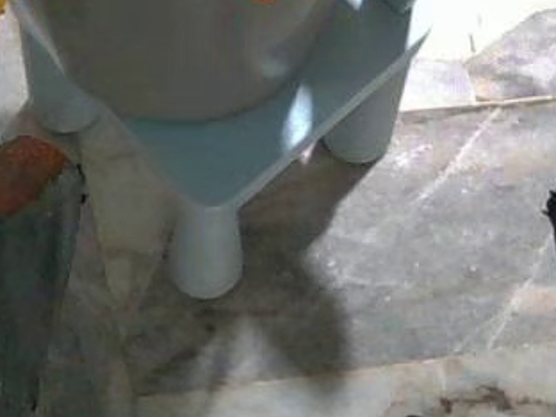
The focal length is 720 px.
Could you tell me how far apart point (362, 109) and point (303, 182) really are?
13.6 centimetres
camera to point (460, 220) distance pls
86.4 centimetres
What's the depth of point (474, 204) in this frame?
87.2 centimetres
